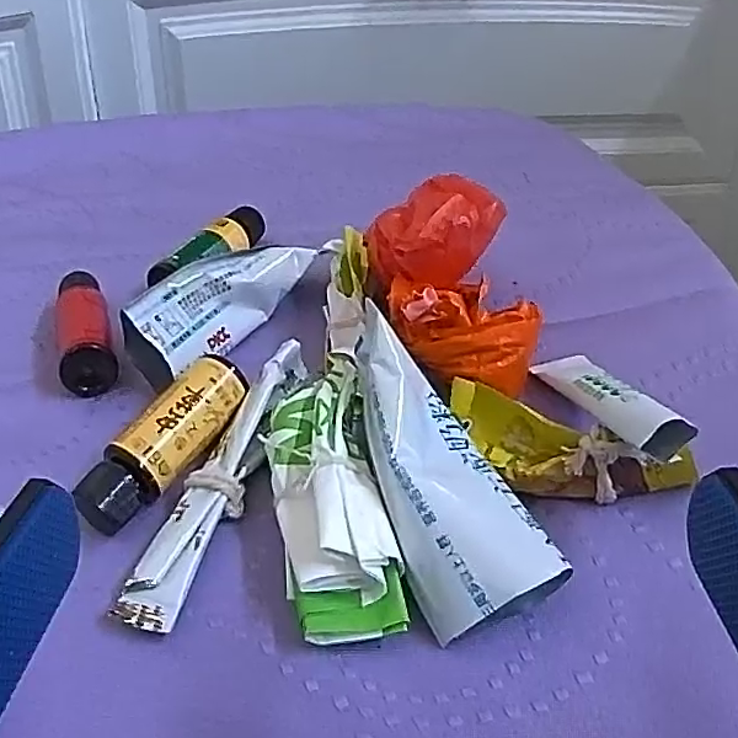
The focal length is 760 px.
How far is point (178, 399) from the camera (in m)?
0.238
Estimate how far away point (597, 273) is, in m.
0.341
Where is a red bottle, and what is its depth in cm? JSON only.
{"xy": [84, 330], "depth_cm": 27.6}
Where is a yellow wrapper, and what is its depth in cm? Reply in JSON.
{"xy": [544, 455], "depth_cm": 22.6}
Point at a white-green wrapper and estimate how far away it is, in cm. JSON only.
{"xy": [459, 495], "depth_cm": 19.8}
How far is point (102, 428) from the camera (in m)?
0.257
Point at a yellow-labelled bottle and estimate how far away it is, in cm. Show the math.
Location: (170, 442)
Edges: (135, 419), (187, 473)
Apparent size = √((187 − 135)² + (473 − 419)²) = 75 px
Physical size ≈ 2.4 cm
Depth = focal length × physical size / apparent size = 760 × 2.4 / 75 = 24.3 cm
